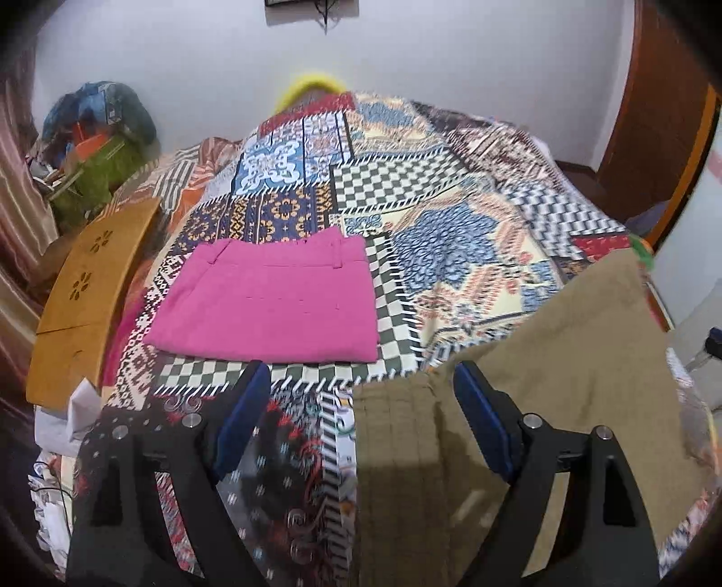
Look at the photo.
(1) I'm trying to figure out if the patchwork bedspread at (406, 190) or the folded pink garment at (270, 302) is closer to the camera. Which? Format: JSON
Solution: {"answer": "folded pink garment"}
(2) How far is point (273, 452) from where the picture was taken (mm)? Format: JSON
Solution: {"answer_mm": 169}
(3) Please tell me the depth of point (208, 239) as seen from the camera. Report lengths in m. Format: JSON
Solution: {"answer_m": 0.360}
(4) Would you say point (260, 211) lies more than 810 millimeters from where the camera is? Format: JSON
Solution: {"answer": false}
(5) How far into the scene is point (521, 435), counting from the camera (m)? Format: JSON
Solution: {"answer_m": 0.065}
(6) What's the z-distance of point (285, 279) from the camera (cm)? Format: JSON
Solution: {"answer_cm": 28.2}
